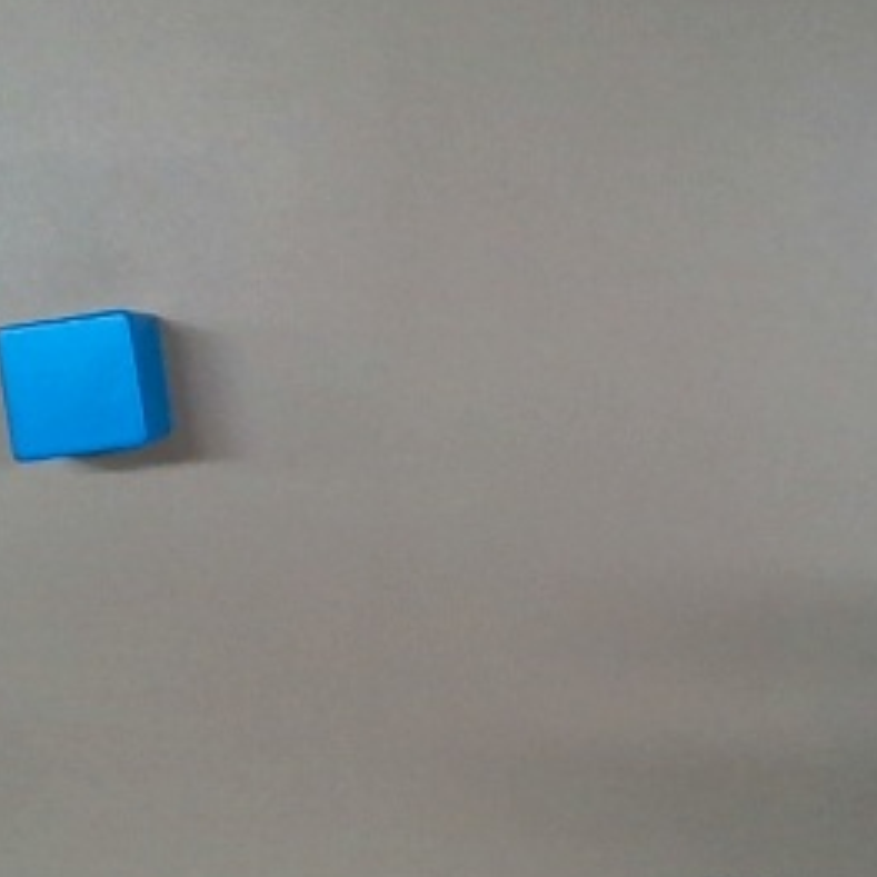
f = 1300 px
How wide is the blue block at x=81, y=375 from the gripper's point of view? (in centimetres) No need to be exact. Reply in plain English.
Measured across, the blue block at x=81, y=375 comes to 6 cm.

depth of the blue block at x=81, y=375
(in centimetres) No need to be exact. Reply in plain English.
The camera sees the blue block at x=81, y=375 at a depth of 46 cm.

